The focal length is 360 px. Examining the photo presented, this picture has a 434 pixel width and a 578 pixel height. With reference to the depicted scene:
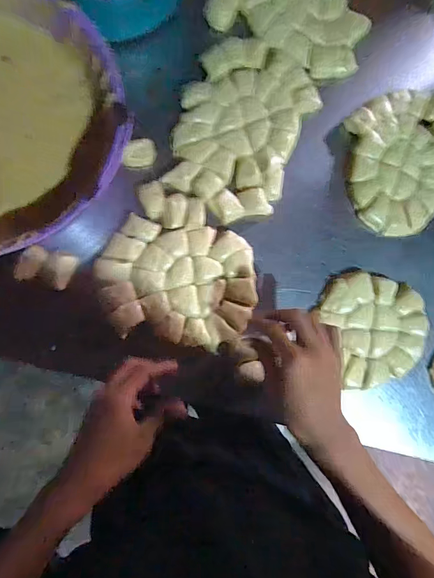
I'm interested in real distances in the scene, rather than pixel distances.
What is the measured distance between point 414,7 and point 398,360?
0.556 metres

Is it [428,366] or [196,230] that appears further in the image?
[428,366]

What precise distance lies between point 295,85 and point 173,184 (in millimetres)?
217

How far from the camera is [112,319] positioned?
43.9 centimetres

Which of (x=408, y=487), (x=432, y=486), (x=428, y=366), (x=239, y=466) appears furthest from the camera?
(x=432, y=486)

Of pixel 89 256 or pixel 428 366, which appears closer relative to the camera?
pixel 89 256

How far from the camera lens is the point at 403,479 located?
1428mm

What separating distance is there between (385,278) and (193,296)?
10.59 inches

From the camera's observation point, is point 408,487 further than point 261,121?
Yes

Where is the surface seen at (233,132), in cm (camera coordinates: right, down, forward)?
(2.2, -20.7, 47.8)

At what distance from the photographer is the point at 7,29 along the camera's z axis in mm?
377

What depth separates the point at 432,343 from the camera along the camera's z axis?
527 millimetres

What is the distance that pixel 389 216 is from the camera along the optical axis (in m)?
0.510

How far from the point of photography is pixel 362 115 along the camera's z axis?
0.505 meters

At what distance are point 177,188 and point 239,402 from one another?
0.926 ft

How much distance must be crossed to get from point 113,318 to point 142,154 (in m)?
0.210

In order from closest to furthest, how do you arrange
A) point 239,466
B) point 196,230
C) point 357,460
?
point 357,460 → point 239,466 → point 196,230

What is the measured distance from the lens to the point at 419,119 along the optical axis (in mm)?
519

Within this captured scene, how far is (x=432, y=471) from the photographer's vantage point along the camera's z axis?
63.33 inches

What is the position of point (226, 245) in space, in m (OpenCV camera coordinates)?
(0.012, -0.057, 0.468)

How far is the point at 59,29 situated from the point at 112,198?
0.179 metres

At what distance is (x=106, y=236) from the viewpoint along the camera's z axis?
0.462 metres

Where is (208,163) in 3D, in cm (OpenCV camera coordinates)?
(-1.1, -16.4, 47.3)
